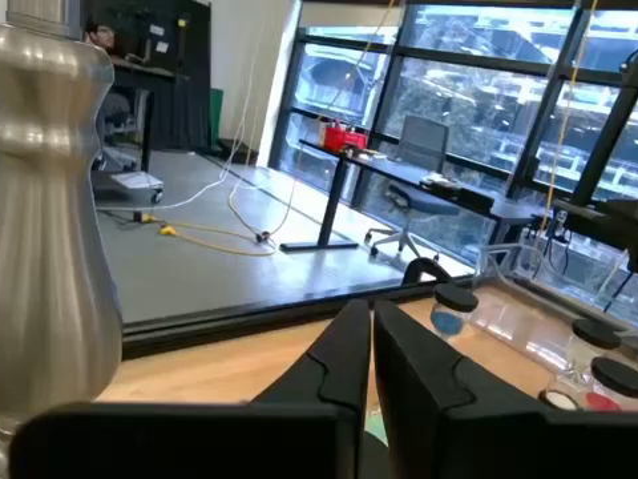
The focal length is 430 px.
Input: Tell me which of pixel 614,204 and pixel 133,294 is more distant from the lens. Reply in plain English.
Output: Between pixel 614,204 and pixel 133,294, the more distant from the lens is pixel 133,294.
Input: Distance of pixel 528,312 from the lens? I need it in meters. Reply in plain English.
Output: Relative to the camera, pixel 528,312 sits at a depth of 0.58 meters.
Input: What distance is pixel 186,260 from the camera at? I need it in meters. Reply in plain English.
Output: From the viewpoint of this photo, pixel 186,260 is 2.59 meters away.
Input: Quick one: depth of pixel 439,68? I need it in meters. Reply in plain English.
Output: Looking through the camera, pixel 439,68 is about 3.83 meters away.
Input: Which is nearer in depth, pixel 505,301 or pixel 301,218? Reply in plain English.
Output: Weighing pixel 505,301 against pixel 301,218 for camera distance, the nearer is pixel 505,301.
